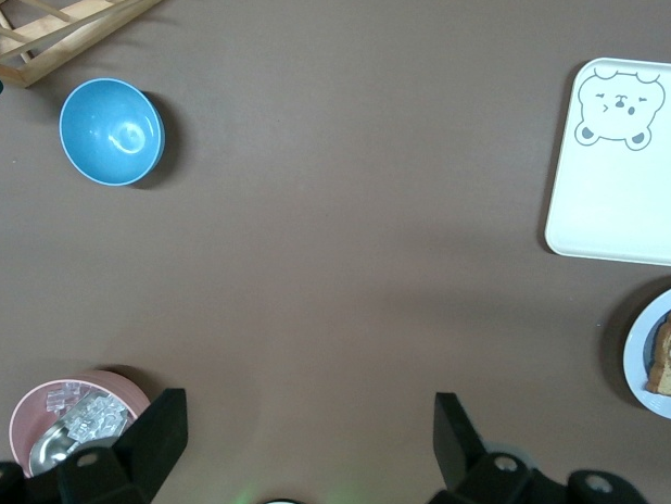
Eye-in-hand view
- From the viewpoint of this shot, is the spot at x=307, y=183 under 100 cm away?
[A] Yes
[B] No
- [A] Yes
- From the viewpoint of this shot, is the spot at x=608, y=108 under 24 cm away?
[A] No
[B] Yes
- [A] No
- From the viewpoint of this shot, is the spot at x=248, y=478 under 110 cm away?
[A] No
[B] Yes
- [B] Yes
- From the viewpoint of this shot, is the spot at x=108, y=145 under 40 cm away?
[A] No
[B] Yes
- [A] No
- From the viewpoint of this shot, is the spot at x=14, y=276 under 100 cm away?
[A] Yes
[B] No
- [A] Yes
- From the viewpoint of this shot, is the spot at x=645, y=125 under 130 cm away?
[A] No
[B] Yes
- [B] Yes
